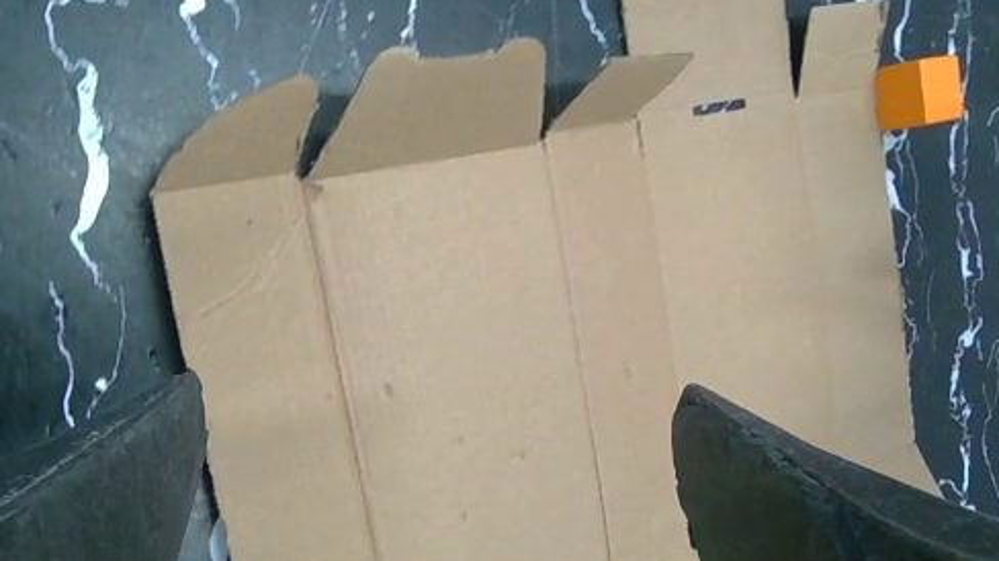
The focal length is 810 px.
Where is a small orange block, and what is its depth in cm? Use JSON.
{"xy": [920, 93], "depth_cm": 35.3}
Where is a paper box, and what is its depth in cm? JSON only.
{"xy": [447, 332], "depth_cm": 28.1}
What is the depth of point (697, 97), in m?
0.33
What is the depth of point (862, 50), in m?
0.36
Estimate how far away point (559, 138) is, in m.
0.30
